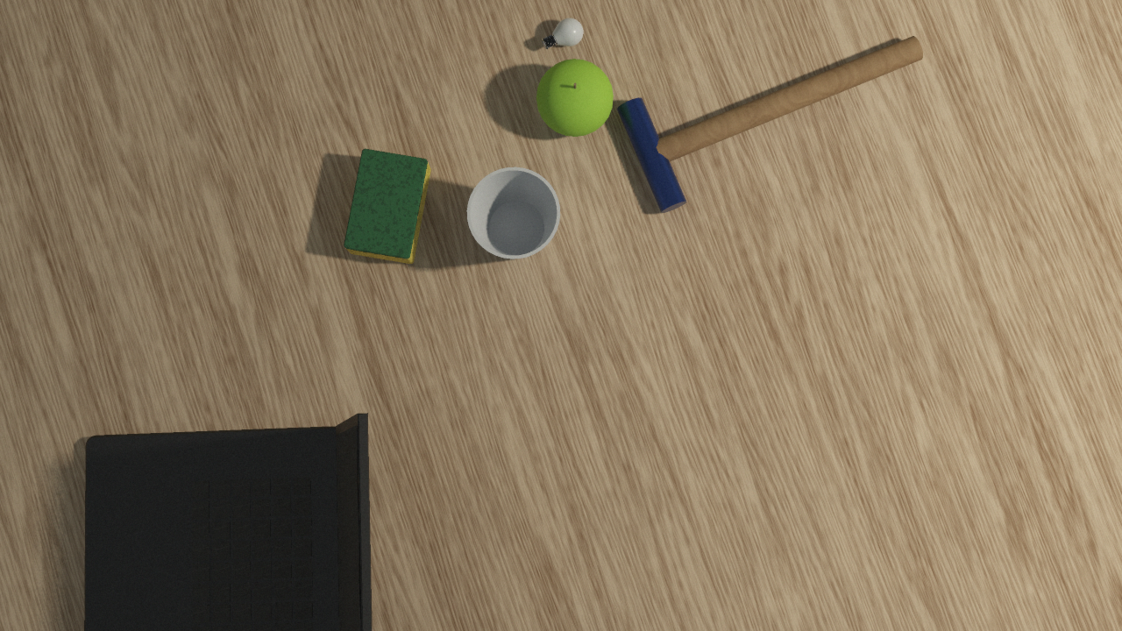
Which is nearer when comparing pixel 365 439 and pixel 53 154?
pixel 365 439

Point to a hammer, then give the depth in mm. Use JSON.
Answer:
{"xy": [748, 116], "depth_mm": 1235}

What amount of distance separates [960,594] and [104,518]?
80.0cm

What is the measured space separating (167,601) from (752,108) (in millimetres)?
717

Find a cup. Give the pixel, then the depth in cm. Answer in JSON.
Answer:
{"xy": [513, 213], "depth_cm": 124.6}

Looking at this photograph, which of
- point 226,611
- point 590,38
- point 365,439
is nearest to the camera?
point 365,439

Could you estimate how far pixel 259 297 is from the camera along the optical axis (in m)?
1.24

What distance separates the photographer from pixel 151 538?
1202 millimetres

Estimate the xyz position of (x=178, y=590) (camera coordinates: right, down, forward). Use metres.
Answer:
(-0.354, 0.254, 1.196)

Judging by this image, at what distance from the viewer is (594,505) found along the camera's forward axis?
1.22m

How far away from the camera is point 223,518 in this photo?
1204 millimetres

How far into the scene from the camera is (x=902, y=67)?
4.154 feet

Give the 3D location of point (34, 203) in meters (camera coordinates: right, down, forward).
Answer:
(-0.510, -0.108, 1.253)

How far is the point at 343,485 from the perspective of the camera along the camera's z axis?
113.3 centimetres

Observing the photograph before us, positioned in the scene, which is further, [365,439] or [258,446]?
[258,446]

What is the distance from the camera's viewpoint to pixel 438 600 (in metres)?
1.21

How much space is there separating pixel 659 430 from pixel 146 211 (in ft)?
1.76

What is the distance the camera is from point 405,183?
1.22 meters

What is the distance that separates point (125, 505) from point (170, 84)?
0.41 metres
